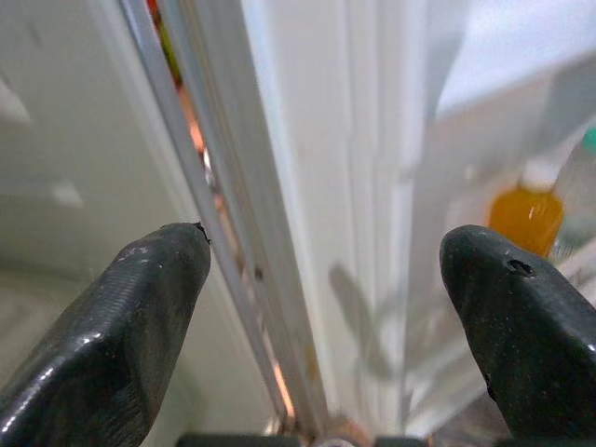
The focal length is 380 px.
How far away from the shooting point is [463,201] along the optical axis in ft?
1.05

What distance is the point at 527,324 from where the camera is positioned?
0.07 metres

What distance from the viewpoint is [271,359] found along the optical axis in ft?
1.19

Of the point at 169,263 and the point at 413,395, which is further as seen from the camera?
the point at 413,395

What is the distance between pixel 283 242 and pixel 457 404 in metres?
0.26

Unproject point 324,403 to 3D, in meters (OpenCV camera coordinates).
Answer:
(0.026, 0.193, 0.408)

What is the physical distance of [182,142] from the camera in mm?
204

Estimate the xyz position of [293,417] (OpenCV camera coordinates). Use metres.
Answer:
(-0.008, 0.225, 0.440)

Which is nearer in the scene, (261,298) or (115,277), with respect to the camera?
(115,277)

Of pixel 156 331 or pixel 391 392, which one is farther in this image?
pixel 391 392

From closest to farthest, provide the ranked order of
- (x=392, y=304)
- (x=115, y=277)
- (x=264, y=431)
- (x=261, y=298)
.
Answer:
(x=115, y=277), (x=392, y=304), (x=261, y=298), (x=264, y=431)

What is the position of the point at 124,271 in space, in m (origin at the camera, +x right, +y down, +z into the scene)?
(-0.033, 0.008, 0.069)

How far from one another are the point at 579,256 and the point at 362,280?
0.27 m

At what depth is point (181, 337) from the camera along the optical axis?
0.09 metres

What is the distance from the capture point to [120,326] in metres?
0.06

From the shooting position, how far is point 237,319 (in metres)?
0.32

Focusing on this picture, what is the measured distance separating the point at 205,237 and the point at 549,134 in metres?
0.33

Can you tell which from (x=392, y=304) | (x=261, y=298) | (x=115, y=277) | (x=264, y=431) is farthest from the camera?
(x=264, y=431)

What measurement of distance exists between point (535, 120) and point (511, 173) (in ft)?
0.16

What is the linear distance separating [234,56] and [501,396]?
6.26 inches

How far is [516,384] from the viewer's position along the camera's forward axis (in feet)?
0.23

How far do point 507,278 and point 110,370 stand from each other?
7.3cm

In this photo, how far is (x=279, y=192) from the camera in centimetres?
21.4
